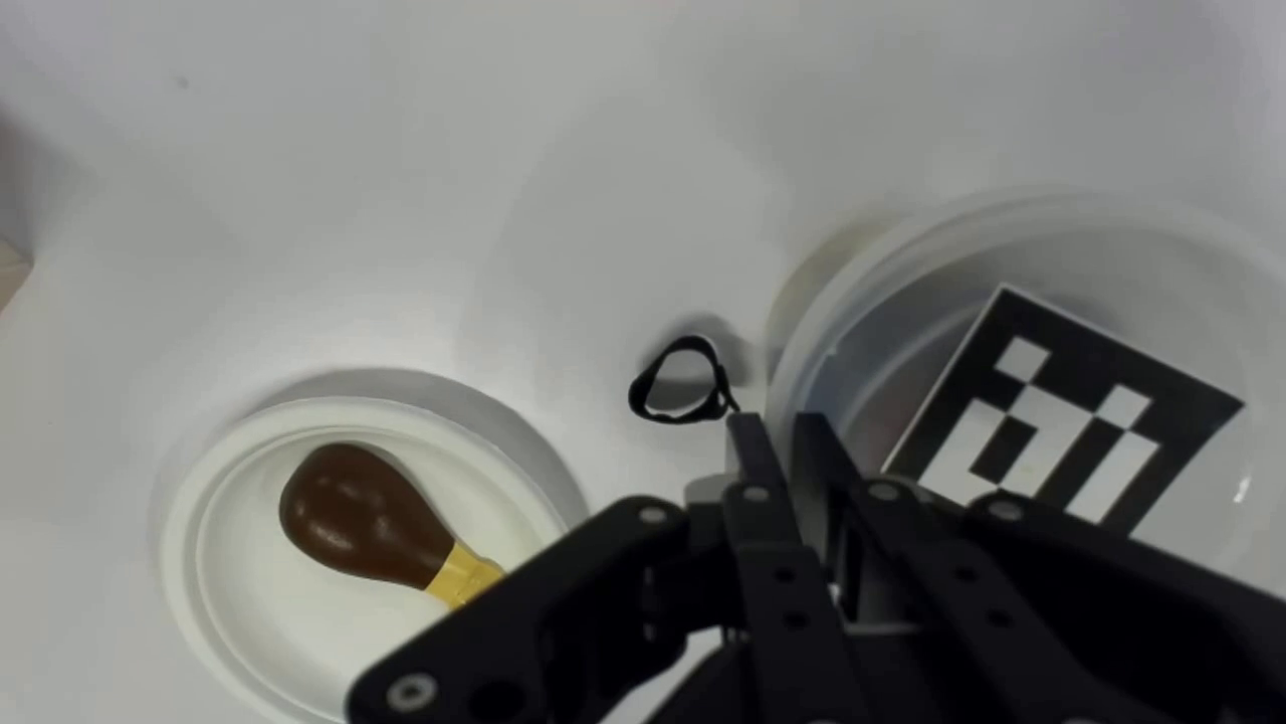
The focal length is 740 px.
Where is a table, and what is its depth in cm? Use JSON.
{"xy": [401, 201], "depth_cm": 23.0}
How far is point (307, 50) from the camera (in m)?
0.215
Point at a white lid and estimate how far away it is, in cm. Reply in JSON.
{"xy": [288, 623], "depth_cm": 28.4}
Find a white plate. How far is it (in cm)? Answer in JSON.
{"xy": [183, 542], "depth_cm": 26.0}
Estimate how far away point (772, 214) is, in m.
0.227
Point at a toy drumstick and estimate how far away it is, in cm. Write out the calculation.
Location: (366, 517)
Edge pixels: (352, 575), (423, 495)
Apparent span = √((423 − 352)² + (575 − 495)²) = 107 px
True span ≈ 3.7 cm
Depth = focal length × true span ÷ apparent span = 740 × 3.7 ÷ 107 = 25.6 cm
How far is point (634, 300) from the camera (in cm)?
23.8
